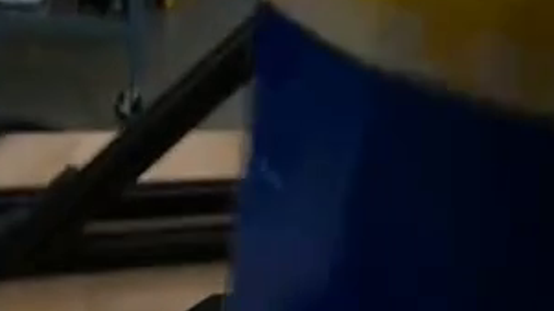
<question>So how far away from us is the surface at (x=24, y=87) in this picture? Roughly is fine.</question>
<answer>100 inches</answer>
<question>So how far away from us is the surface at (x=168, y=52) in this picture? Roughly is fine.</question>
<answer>121 inches</answer>
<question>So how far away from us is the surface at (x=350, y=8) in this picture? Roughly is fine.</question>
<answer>2 inches</answer>
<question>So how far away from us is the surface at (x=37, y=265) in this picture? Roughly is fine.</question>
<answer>14 inches</answer>
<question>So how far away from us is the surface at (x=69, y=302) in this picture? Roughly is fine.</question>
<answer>14 inches</answer>
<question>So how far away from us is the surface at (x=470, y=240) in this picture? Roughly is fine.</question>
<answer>2 inches</answer>
